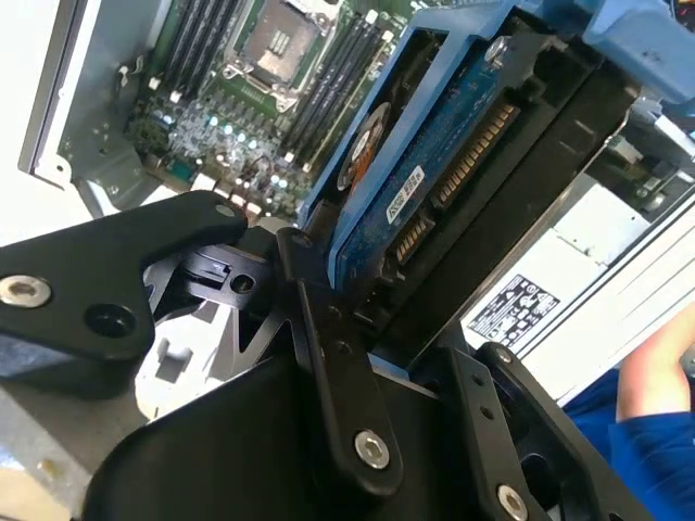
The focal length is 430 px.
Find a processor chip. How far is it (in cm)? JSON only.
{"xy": [280, 38], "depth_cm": 38.7}
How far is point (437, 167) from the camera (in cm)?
10.2
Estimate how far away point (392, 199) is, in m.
0.117
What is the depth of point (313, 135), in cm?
42.9
